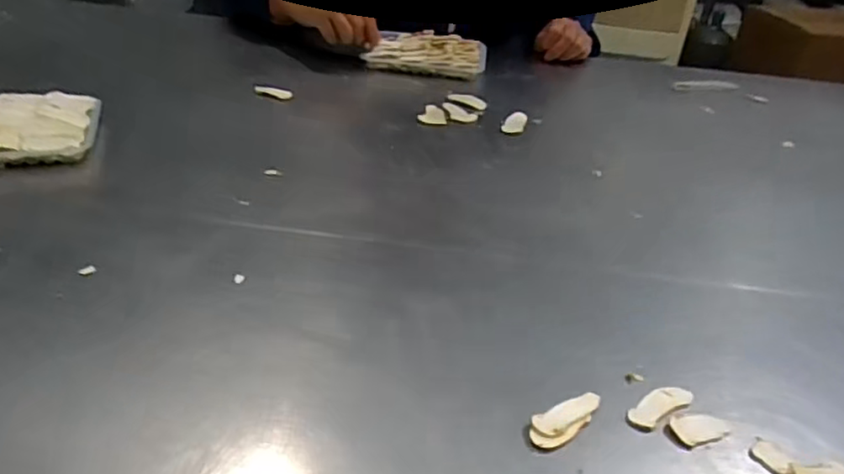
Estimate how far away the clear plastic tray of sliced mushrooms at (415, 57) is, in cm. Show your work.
Edges: (360, 55), (485, 69)
Real span ≈ 19.0 cm
Span in the image = √((485 - 360)² + (69 - 55)²) = 126 px
Focal length ≈ 630 px
Distance from the camera = focal length · real span / span in the image = 630 · 19.0 / 126 = 95.0 cm
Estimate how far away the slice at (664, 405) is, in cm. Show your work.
Edges: (631, 425), (685, 389)
Real span ≈ 4.7 cm
Span in the image = √((685 - 631)² + (425 - 389)²) = 65 px
Distance from the camera = focal length · real span / span in the image = 630 · 4.7 / 65 = 45.6 cm
